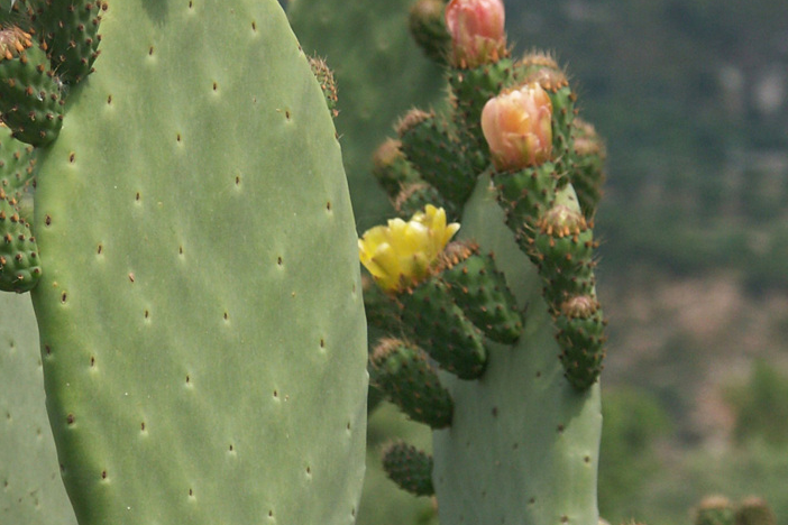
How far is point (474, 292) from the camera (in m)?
3.402
